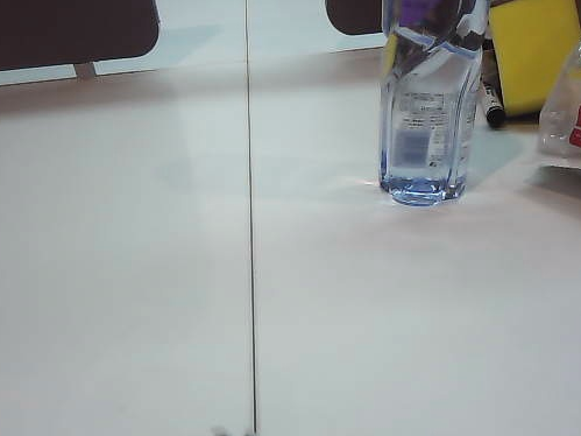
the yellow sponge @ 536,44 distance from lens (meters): 0.461
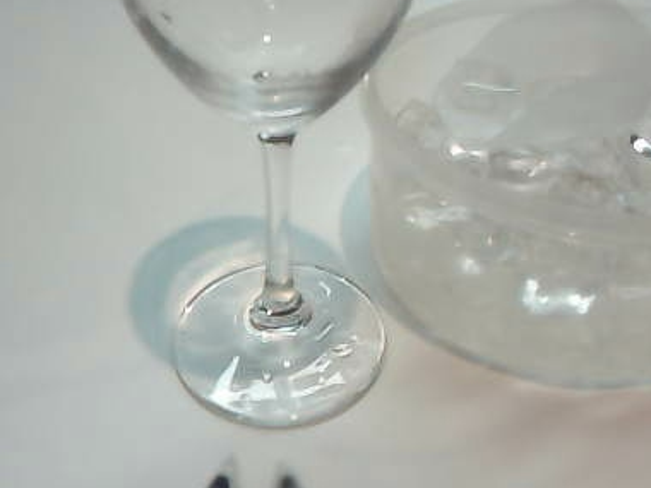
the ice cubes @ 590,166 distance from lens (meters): 0.315
